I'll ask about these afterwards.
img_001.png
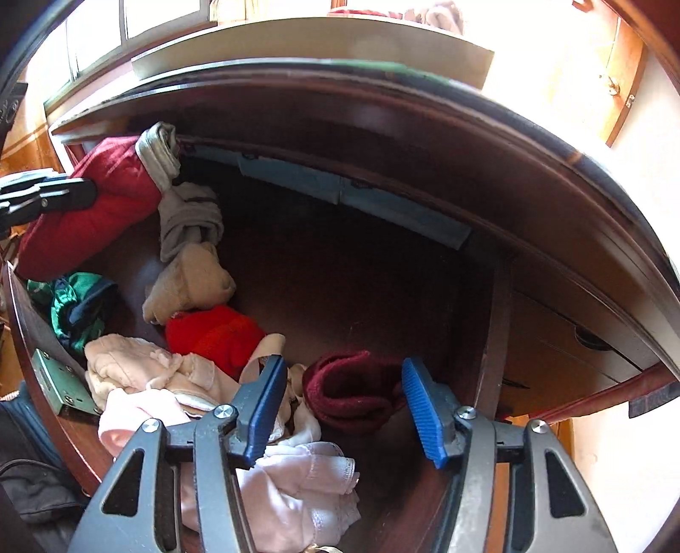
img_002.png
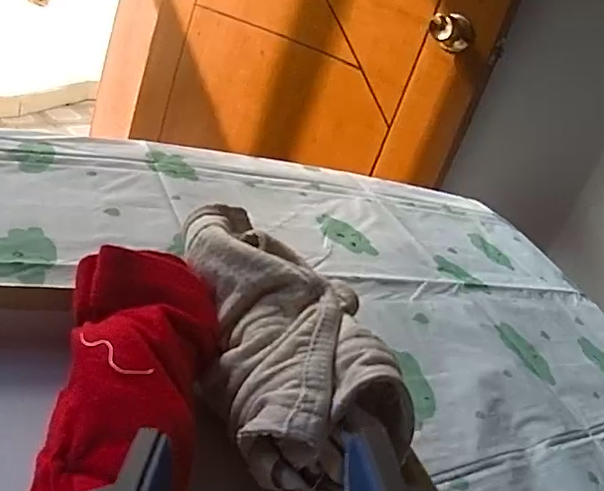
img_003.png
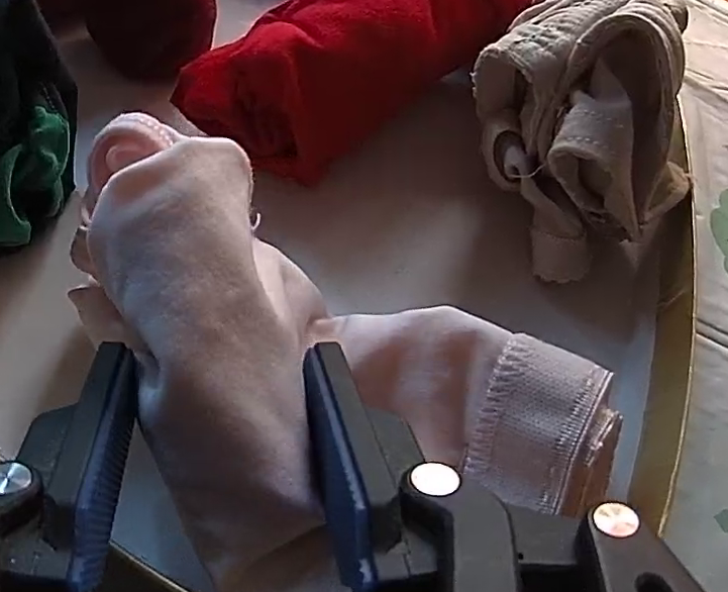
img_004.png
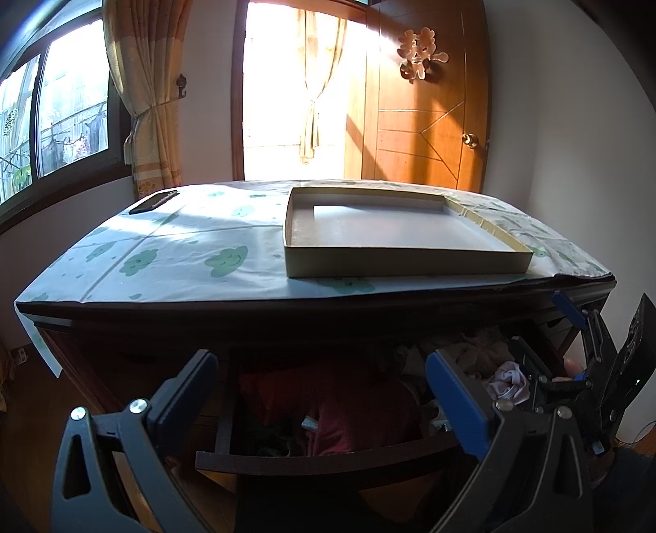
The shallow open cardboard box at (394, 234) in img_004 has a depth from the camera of 29.5 cm.
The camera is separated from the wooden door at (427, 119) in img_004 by 87.5 cm.
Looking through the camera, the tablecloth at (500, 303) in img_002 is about 44.4 cm away.
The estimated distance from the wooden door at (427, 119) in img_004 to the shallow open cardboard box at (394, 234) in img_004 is 96.3 cm.
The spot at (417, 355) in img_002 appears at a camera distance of 33.3 cm.
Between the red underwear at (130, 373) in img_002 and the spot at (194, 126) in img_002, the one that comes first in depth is the red underwear at (130, 373) in img_002.
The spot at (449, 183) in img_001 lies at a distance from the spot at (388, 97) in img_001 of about 5.0 cm.
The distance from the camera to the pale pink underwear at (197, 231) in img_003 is 10.4 cm.
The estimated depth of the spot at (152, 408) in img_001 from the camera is 9.6 cm.
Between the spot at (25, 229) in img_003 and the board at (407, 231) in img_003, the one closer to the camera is the spot at (25, 229) in img_003.
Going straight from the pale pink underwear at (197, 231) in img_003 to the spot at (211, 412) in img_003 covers 3.1 cm.
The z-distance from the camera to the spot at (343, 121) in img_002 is 92.5 cm.
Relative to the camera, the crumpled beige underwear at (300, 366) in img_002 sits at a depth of 18.3 cm.
